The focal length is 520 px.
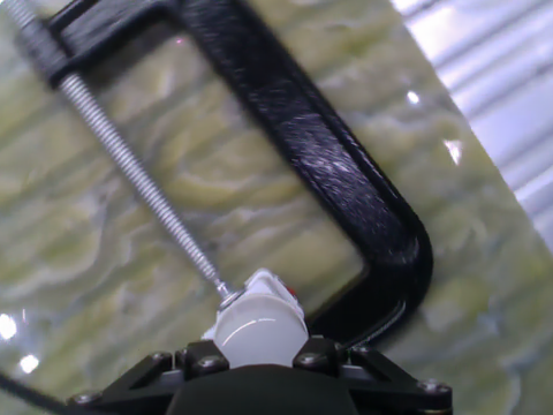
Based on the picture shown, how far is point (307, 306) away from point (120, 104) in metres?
0.182

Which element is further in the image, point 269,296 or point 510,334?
point 510,334

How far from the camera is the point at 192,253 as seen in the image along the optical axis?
12.76 inches

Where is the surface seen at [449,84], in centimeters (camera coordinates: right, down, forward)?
(11.4, -8.1, 34.3)

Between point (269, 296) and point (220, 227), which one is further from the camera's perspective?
point (220, 227)

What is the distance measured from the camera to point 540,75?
0.344 m

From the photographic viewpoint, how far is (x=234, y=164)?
1.126 ft

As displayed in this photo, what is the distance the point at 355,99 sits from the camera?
0.342 m

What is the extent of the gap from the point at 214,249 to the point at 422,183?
0.470 ft

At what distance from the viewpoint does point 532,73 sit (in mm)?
344

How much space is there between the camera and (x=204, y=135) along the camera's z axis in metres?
0.343

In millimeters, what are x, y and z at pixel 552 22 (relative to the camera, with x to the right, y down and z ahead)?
(181, -121, 343)

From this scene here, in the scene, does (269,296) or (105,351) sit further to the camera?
(105,351)

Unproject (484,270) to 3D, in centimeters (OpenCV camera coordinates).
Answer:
(13.6, 4.1, 34.3)

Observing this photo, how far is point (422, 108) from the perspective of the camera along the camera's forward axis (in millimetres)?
342

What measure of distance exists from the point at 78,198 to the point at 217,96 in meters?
0.114

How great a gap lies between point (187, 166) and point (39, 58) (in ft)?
0.360

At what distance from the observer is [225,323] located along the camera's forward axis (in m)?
0.237

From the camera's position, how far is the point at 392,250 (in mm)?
331

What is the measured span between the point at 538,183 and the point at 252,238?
7.52 inches

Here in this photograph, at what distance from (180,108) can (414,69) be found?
156mm
